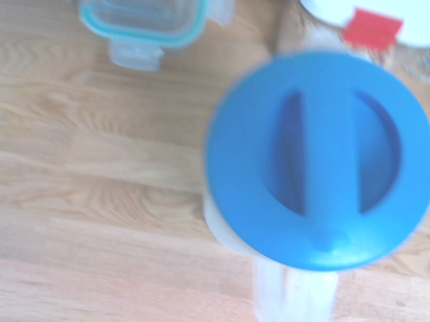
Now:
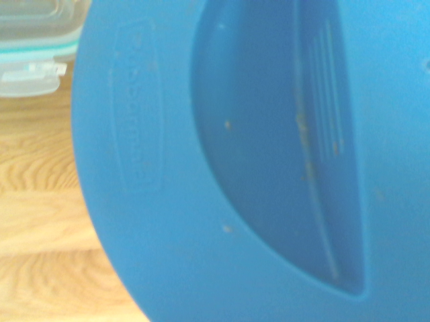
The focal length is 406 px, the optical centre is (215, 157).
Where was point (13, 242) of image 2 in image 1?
[96, 166]
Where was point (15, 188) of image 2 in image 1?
[105, 130]
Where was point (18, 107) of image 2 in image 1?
[119, 72]
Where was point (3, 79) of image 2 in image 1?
[118, 52]
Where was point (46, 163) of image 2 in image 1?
[129, 117]
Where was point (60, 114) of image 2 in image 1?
[147, 84]
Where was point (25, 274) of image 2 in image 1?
[99, 190]
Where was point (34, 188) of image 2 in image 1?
[119, 133]
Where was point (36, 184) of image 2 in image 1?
[121, 131]
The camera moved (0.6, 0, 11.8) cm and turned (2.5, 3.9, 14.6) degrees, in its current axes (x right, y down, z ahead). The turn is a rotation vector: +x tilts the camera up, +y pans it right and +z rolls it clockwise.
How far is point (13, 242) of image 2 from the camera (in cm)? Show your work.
In image 1: (96, 166)
Lens distortion: small
With the camera's turn undone = (96, 166) rotated by (-2.5, -3.9, -14.6) degrees = (74, 218)
Disparity in x = 74 - 13 = 61 px
Pixels from centre = 74 - 215 = -141 px
Depth = (focal length · move right - pixels from centre · move ahead) / disparity = (406 · 0.6 - (-141) · 11.8) / 61 = (243.6 - (-1663.8)) / 61 = 1907.4 / 61 = 31.3 cm
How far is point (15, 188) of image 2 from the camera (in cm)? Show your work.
In image 1: (105, 130)
Lens distortion: small
With the camera's turn undone = (105, 130) rotated by (-2.5, -3.9, -14.6) degrees = (74, 180)
Disparity in x = 74 - 15 = 59 px
Pixels from centre = 74 - 215 = -141 px
Depth = (focal length · move right - pixels from centre · move ahead) / disparity = (406 · 0.6 - (-141) · 11.8) / 59 = (243.6 - (-1663.8)) / 59 = 1907.4 / 59 = 32.3 cm
